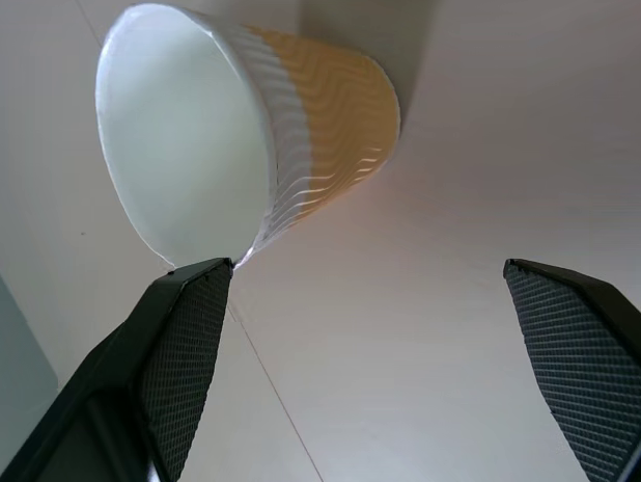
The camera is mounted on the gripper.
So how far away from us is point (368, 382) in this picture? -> 22.5 centimetres
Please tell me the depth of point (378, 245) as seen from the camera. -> 18.9 centimetres
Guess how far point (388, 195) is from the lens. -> 17.7 centimetres
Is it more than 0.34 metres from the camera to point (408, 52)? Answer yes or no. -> No
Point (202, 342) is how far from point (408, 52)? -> 12.8 centimetres
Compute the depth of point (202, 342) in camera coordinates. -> 8.5 centimetres
